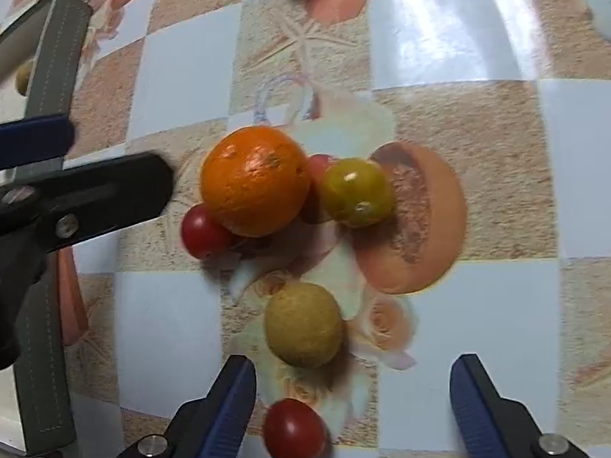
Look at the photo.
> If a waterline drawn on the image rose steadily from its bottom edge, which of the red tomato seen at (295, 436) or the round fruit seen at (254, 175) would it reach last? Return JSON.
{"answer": "the round fruit"}
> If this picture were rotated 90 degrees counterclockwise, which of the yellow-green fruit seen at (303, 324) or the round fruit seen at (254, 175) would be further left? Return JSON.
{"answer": "the round fruit"}
